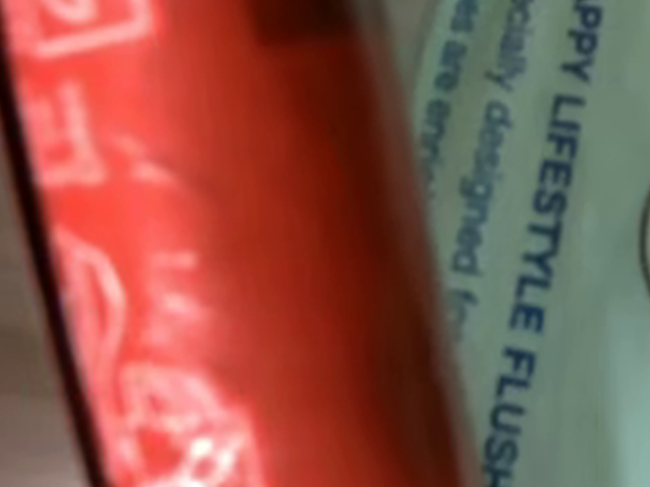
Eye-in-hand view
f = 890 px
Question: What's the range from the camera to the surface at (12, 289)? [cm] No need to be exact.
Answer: 20 cm

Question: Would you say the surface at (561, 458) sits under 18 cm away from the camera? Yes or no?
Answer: Yes

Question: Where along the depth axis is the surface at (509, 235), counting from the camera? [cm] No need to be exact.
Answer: 8 cm

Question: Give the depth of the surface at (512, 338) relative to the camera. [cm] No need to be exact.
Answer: 8 cm

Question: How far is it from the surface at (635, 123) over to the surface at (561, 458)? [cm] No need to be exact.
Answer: 3 cm

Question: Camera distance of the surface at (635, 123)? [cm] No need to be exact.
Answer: 7 cm

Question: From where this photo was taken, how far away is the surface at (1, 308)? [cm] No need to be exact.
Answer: 20 cm

